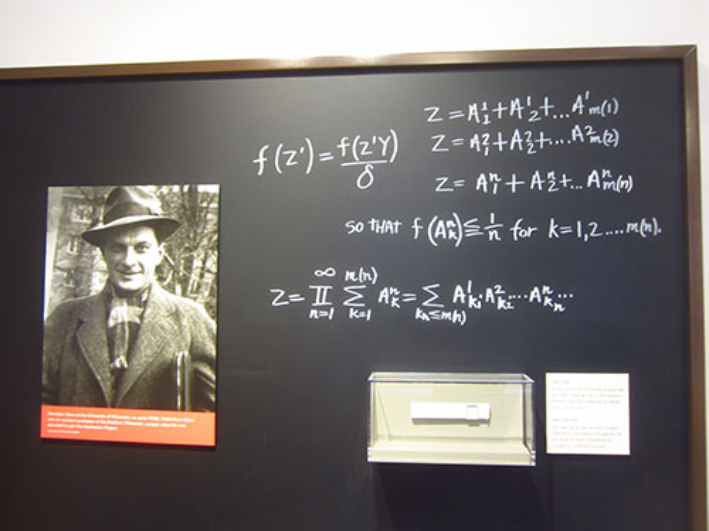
**Depth to the clear acrylic display case at column 451, row 418, please.
a. 4.27 metres
b. 1.38 metres
c. 2.42 metres**
b. 1.38 metres

**Can you measure point column 489, row 139 to the clear acrylic display case at column 451, row 418?
a. 0.66 metres
b. 1.04 metres
c. 0.26 metres
d. 0.41 metres**
a. 0.66 metres

**So how far is point column 92, row 203 from the framed photograph of man at column 129, row 315?
a. 0.29 metres
b. 0.53 metres**
a. 0.29 metres

**I'd like to know the distance between point column 596, row 155 and point column 128, row 102.
a. 1.62 metres
b. 0.57 metres
c. 1.14 metres
d. 0.81 metres**
c. 1.14 metres

**I want to know how far the framed photograph of man at column 129, row 315 is from the camera.
a. 1.50 metres
b. 1.05 metres**
a. 1.50 metres

**Camera-to-point column 596, row 155 range?
a. 1.43 metres
b. 0.69 metres**
a. 1.43 metres

**Range to point column 92, row 203?
a. 0.41 metres
b. 0.98 metres
c. 1.52 metres
d. 0.64 metres**
c. 1.52 metres

